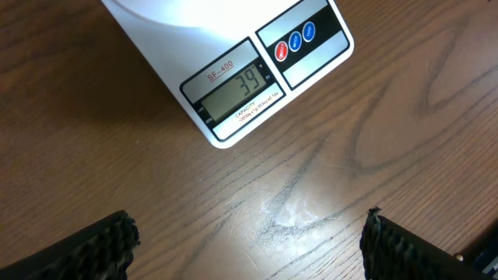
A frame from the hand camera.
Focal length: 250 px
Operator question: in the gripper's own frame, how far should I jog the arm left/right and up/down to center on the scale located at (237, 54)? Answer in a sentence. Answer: The sideways and vertical offset from the gripper's axis to the scale located at (237, 54) is 1 centimetre left and 5 centimetres up.
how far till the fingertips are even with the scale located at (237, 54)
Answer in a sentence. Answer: Projected onto the approach axis, the distance from the fingertips to the scale located at (237, 54) comes to 13 centimetres.
